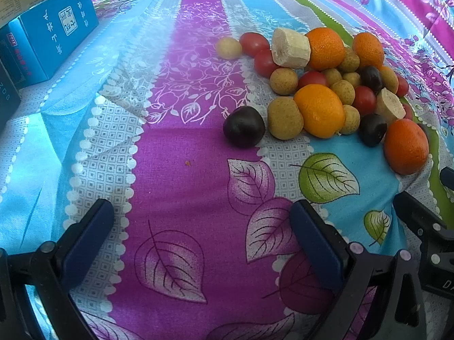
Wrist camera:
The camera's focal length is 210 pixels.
Do you know how wide the dark plum is (centimetres)?
2.5 centimetres.

In terms of distance to the camera, which is greater: the blue carton or the flowered bedspread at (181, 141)?
The blue carton.

